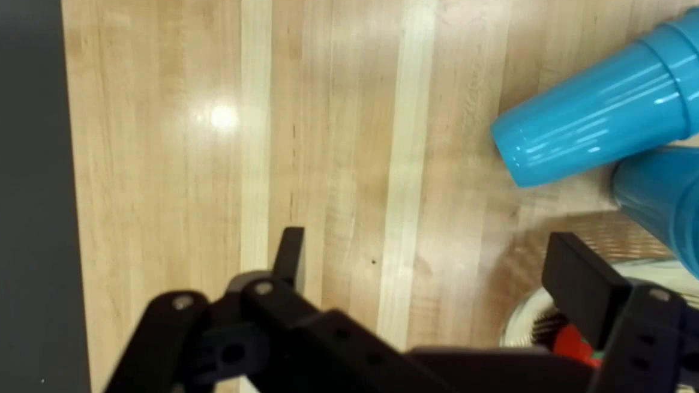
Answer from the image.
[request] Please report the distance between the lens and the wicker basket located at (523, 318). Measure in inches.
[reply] Approximately 13.3 inches
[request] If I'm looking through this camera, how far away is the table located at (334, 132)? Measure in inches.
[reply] Approximately 14.5 inches
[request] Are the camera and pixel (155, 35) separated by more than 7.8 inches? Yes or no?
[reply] Yes
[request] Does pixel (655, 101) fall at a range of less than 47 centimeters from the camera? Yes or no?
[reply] Yes
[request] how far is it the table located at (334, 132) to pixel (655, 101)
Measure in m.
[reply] Approximately 0.221 meters
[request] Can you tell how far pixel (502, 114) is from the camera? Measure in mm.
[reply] Approximately 309 millimeters
